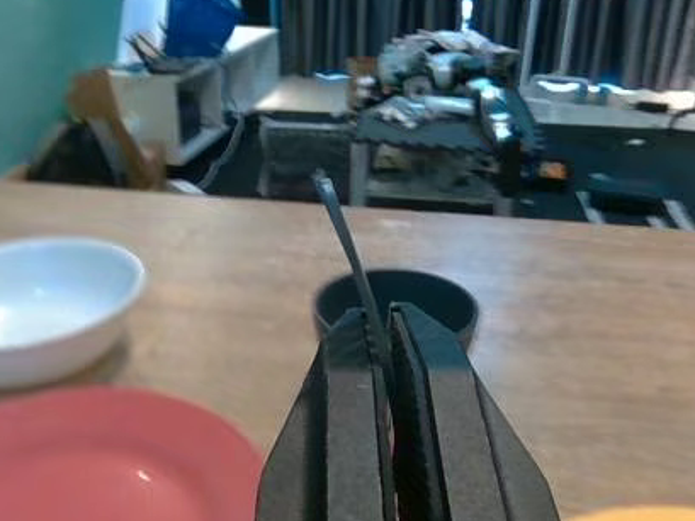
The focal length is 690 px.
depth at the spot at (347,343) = 9 cm.
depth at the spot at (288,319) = 49 cm.
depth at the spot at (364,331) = 9 cm.
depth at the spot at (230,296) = 52 cm.
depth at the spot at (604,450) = 37 cm.
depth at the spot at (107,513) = 31 cm.
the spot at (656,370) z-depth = 45 cm.
